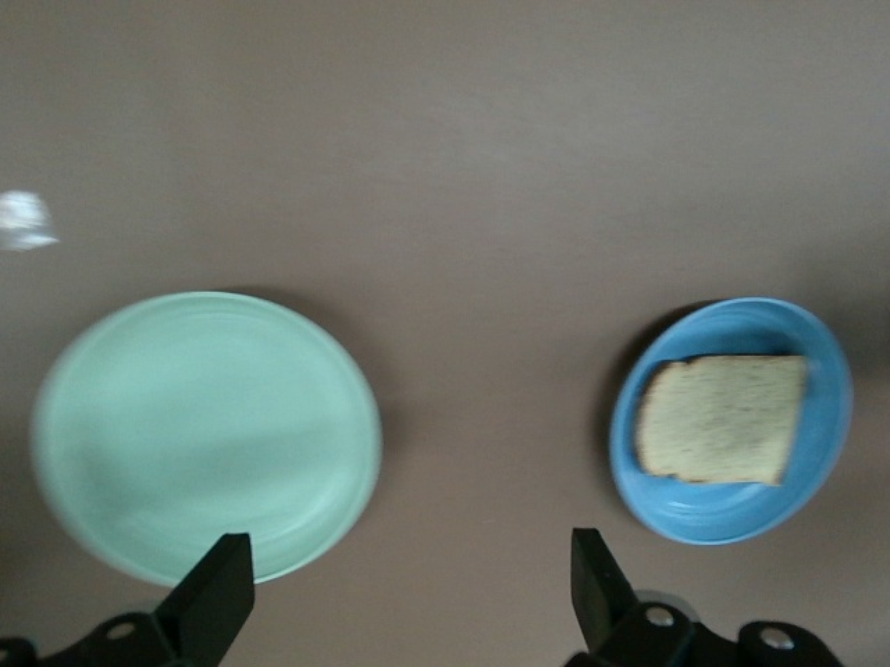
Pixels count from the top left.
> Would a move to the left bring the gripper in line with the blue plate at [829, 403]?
nope
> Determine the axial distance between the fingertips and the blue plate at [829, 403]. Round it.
About 0.26 metres.
